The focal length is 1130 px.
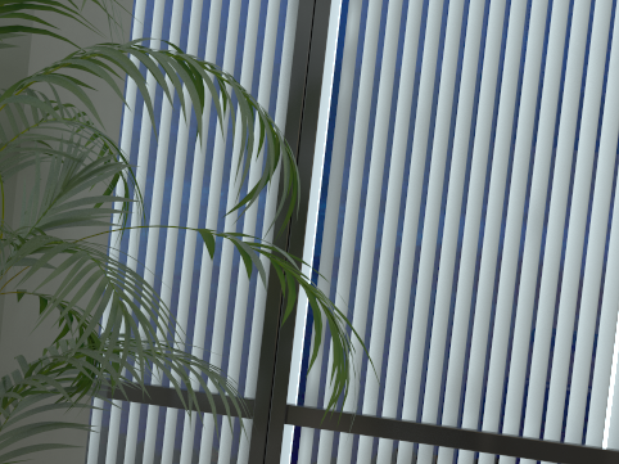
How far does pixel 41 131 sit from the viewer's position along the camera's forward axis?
4.01 metres

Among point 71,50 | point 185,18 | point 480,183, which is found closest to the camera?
point 71,50

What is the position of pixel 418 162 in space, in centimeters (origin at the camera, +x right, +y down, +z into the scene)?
(43, -28, 452)

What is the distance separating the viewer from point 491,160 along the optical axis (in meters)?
4.49

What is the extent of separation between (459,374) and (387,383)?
299mm

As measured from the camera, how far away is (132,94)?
4.80 meters

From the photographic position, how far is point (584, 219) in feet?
14.2

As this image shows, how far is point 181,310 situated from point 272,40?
1171mm

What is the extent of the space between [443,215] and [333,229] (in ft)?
1.47

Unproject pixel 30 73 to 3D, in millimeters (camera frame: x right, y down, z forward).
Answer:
(-931, -527, 3886)

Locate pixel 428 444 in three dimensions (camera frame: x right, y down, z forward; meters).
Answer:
(0.47, 0.83, 4.39)

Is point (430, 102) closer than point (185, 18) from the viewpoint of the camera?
Yes

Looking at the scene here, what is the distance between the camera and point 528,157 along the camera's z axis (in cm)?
440

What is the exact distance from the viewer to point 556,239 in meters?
4.37

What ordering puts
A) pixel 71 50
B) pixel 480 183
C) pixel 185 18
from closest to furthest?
pixel 71 50 → pixel 480 183 → pixel 185 18

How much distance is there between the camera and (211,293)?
476 cm

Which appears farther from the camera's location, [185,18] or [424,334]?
[185,18]

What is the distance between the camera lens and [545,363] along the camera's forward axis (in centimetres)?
436

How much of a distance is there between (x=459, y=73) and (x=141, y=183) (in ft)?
4.55

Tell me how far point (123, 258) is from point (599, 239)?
1.98 meters

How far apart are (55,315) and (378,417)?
1294mm

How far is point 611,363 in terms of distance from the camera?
14.1 feet

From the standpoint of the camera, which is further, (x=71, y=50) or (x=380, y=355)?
(x=380, y=355)
